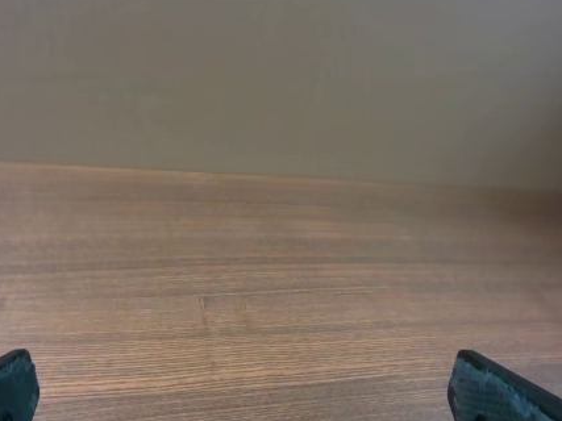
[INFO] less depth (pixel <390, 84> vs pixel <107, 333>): pixel <107, 333>
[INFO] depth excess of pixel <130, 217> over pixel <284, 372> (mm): 153
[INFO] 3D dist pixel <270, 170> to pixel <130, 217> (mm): 249
